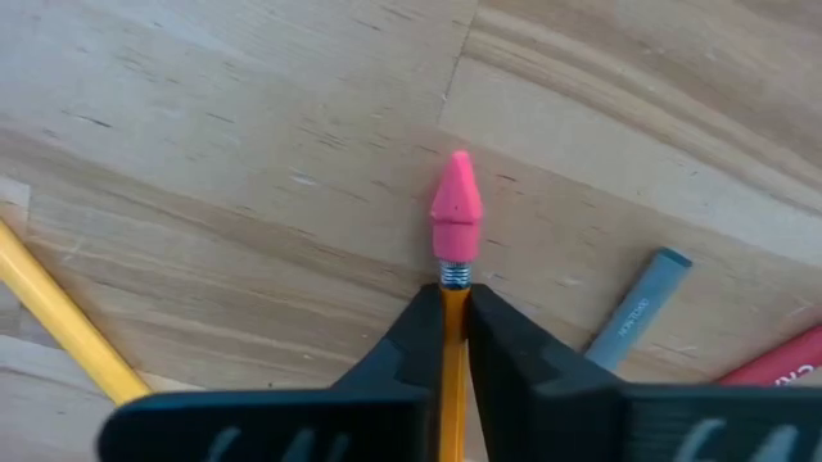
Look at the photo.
For a loop over y counting up from 0 in top-left-origin pixel coordinates, which is reached first, the red eraser near column 789, row 361 or the blue pen near column 669, row 267?
=> the blue pen
If the blue pen near column 669, row 267 were pushed directly away from the pink eraser cap near column 457, row 203, would it move to the left or right in the image?
=> right
From the camera's viewpoint, on which side of the pink eraser cap near column 457, row 203 is the blue pen near column 669, row 267 not located: left or right?
=> left
Swinging the camera left or right would put the red eraser near column 789, row 361 farther from the centre of view. Which is it?
=> left
